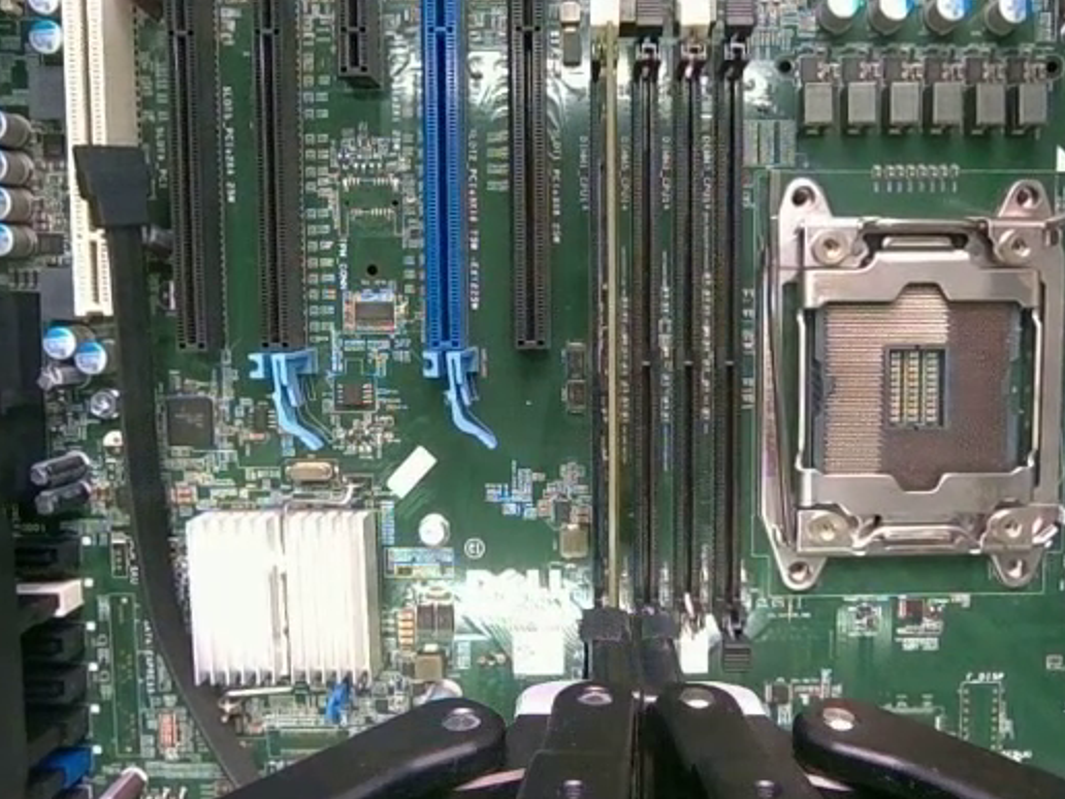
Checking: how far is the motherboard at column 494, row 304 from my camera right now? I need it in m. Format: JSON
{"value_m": 0.204}
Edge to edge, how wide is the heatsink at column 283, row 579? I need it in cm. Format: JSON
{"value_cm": 4.5}
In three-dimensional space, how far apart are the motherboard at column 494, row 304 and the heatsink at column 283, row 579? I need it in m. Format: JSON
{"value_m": 0.085}
